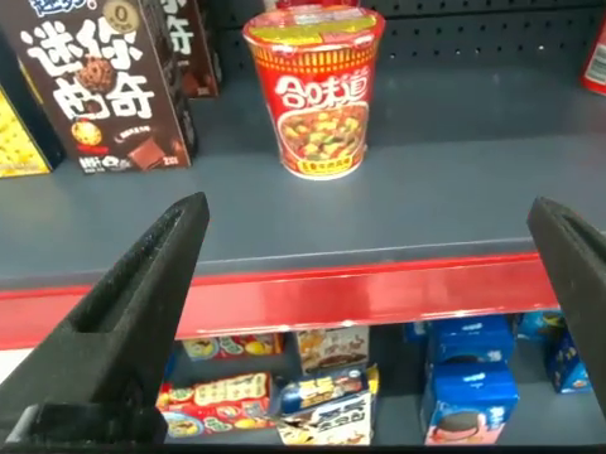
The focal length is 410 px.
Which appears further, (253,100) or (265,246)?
(253,100)

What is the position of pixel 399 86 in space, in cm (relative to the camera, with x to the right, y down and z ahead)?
(10.1, -14.6, 42.8)

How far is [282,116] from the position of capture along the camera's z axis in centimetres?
28.7

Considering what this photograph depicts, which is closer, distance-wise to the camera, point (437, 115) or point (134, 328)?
point (134, 328)

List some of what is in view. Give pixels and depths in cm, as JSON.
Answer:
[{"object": "noodle cup", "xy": [316, 91], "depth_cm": 26.3}]

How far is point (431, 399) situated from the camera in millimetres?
493

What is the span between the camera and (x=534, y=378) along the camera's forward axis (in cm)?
58.7

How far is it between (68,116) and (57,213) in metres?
0.070

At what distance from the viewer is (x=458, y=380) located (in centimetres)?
47.6

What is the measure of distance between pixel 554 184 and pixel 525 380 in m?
0.414

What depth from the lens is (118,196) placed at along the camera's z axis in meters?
0.322

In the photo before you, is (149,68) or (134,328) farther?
(149,68)

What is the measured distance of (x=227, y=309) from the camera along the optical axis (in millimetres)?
261

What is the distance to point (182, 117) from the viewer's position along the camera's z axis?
0.326 m

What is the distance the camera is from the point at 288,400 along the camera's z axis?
45.0 cm

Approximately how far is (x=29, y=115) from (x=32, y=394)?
12.68 inches

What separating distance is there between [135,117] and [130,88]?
0.87 inches

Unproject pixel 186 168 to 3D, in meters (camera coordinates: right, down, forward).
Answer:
(-0.093, -0.047, 0.342)
